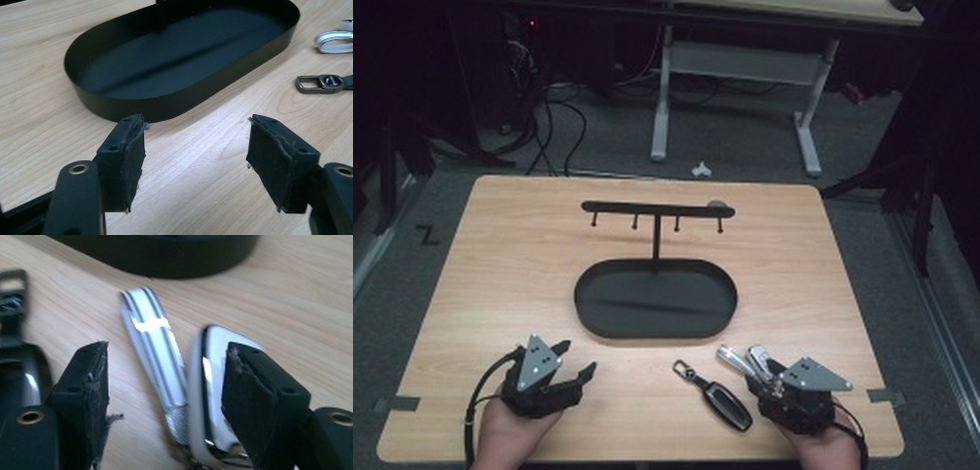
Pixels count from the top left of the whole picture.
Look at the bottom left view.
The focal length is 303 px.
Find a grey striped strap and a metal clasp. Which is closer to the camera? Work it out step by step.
Grey striped strap: pixel (150, 344), depth ≈ 14.3 cm
Metal clasp: pixel (10, 294), depth ≈ 17.1 cm
Compare the depths: 14.3 < 17.1
Closer to the camera: grey striped strap
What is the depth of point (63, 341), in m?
0.163
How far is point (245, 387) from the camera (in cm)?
8.6
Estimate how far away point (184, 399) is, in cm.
13.4
